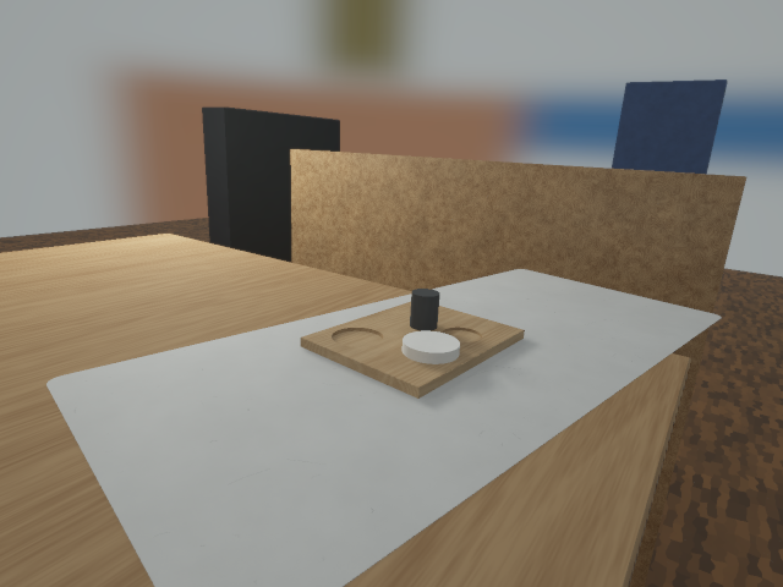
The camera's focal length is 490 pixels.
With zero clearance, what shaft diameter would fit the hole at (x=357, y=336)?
0.052 meters
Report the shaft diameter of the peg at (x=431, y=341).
0.053 meters
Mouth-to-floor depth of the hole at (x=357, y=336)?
0.004 meters
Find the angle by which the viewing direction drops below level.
17 degrees
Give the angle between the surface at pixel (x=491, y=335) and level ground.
0 degrees
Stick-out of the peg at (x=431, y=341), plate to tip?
0.011 meters
